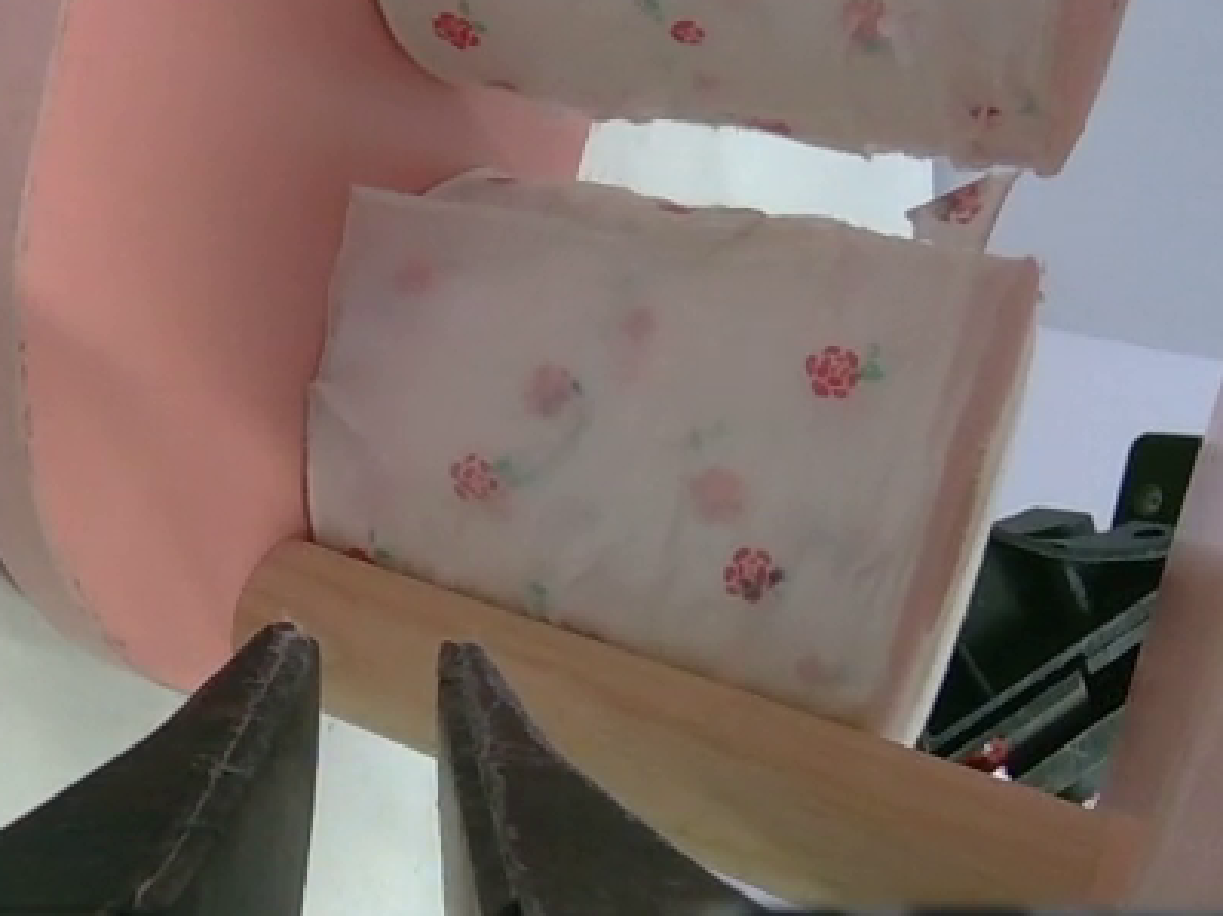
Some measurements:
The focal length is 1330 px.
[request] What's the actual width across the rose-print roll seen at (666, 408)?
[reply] 3.0 inches.
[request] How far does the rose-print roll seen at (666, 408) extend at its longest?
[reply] 4.7 inches.
